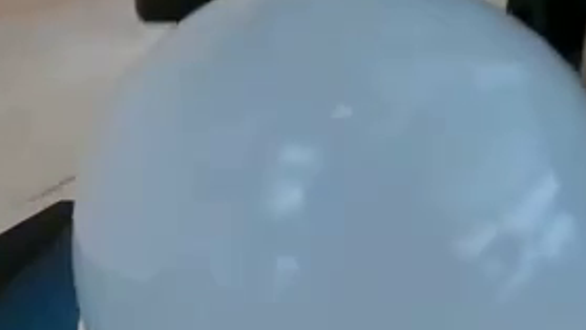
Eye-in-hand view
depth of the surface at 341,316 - 6.7 cm
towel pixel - Not found
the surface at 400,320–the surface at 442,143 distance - 1.7 cm
